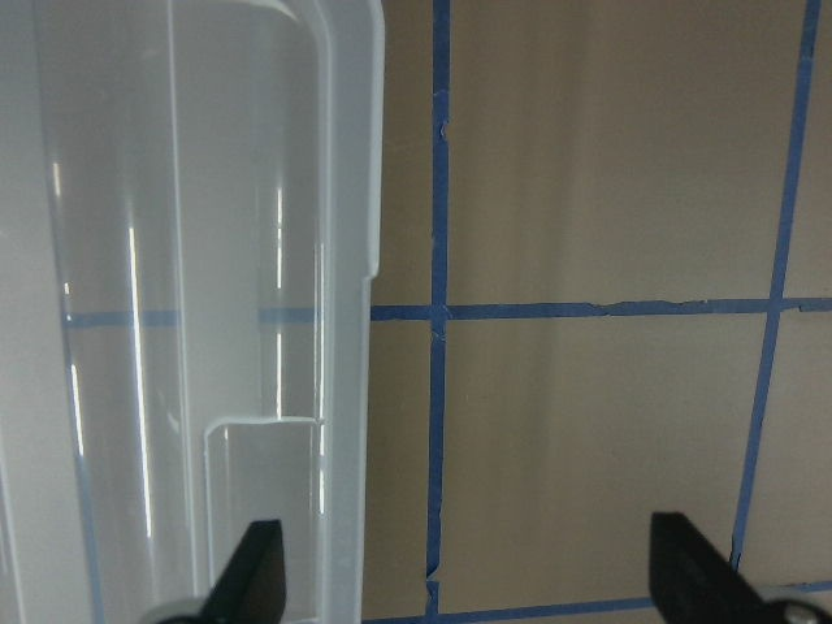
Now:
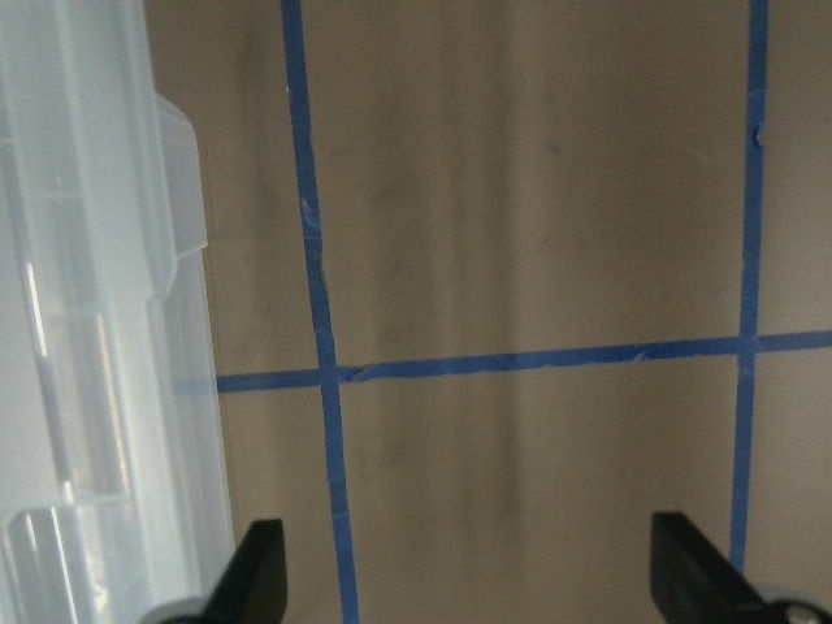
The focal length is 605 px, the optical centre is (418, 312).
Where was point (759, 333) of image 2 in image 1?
[448, 303]
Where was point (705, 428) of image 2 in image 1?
[402, 383]
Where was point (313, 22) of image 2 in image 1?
out of view
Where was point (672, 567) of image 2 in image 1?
on the gripper
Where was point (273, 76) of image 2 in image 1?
out of view
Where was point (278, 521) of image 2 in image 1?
on the gripper
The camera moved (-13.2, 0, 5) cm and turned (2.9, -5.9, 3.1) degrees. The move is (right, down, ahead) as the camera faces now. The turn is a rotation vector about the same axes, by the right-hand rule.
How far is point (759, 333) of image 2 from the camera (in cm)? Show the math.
In image 1: (448, 303)
Lens distortion: small
Without the rotation = (448, 303) rotated by (-2.9, 5.9, -3.1) degrees = (511, 330)
Parallax in x = 511 − 759 = -248 px
Pixels from centre = 511 − 418 = 93 px
Depth = (focal length × move right − pixels from centre × move ahead) ÷ parallax = (605 × (-13.2) − 93 × 5) ÷ (-248) = (-7986 − 465) ÷ (-248) = -8451 ÷ (-248) = 34.1 cm
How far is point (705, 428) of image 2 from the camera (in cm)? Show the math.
In image 1: (402, 383)
Lens distortion: small
Without the rotation = (402, 383) rotated by (-2.9, 5.9, -3.1) degrees = (469, 414)
Parallax in x = 469 − 705 = -236 px
Pixels from centre = 469 − 418 = 51 px
Depth = (focal length × move right − pixels from centre × move ahead) ÷ parallax = (605 × (-13.2) − 51 × 5) ÷ (-236) = (-7986 − 255) ÷ (-236) = -8241 ÷ (-236) = 34.9 cm
